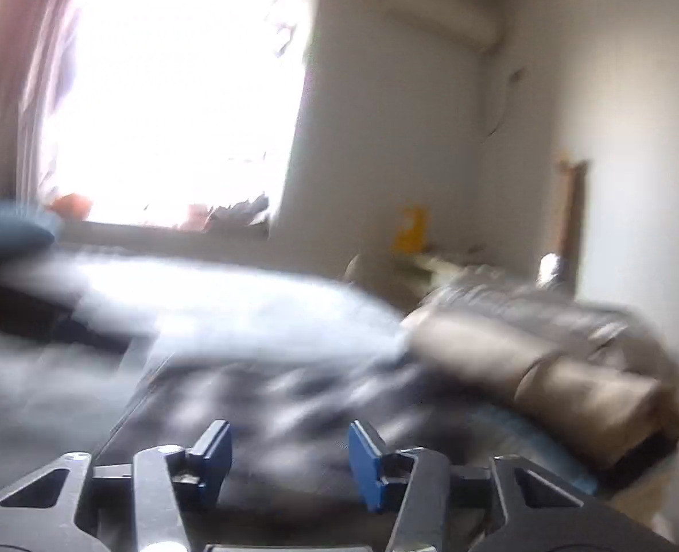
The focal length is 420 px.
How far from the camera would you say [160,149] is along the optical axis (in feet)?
8.426

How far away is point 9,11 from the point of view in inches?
60.48

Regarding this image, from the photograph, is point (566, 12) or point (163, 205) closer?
point (566, 12)

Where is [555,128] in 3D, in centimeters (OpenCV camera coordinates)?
(113.6, -79.1, 194.4)

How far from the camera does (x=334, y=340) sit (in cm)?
92.7

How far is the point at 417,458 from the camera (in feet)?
0.274

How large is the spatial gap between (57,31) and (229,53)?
1163mm

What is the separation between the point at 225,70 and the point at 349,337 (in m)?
2.346

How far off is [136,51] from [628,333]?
10.020 feet

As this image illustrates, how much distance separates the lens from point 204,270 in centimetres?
151.9

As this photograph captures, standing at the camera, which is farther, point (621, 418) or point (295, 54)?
point (295, 54)

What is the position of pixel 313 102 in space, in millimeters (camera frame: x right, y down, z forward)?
(-127, -1008, 2342)

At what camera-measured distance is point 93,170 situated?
2459 millimetres

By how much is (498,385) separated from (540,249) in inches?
76.04

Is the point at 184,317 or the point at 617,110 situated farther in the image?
the point at 617,110

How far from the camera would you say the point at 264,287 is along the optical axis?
1.388 metres

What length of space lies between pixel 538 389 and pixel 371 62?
8.315 ft

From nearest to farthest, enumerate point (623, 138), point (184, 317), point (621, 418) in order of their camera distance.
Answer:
point (621, 418)
point (184, 317)
point (623, 138)

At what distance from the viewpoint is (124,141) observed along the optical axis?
8.158 ft

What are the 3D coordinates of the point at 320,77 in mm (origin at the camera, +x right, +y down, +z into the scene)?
(-84, -1173, 2334)

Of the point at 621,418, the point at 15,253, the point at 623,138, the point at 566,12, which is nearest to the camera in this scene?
the point at 621,418

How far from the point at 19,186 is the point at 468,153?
8.628ft

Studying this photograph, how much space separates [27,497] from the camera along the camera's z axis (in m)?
0.053
